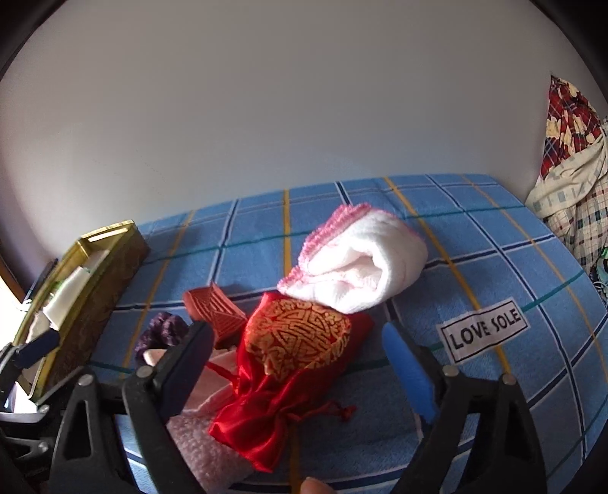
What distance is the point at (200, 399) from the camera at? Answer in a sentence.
In this image, the depth of the point at (200, 399) is roughly 0.101 m.
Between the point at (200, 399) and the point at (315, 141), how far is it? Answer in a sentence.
Going straight from the point at (315, 141) to the point at (200, 399) covers 0.328 m.
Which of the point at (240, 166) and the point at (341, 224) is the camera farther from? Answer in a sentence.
Checking the point at (240, 166) against the point at (341, 224), the farther from the camera turns out to be the point at (240, 166).
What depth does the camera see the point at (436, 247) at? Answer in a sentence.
From where the picture was taken, the point at (436, 247) is about 0.207 m away.
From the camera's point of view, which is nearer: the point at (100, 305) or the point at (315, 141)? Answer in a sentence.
From the camera's viewpoint, the closer of the point at (100, 305) and the point at (315, 141) is the point at (100, 305).
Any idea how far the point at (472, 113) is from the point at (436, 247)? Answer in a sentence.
A straight line from the point at (472, 113) to the point at (436, 247) would be 0.290 m long.
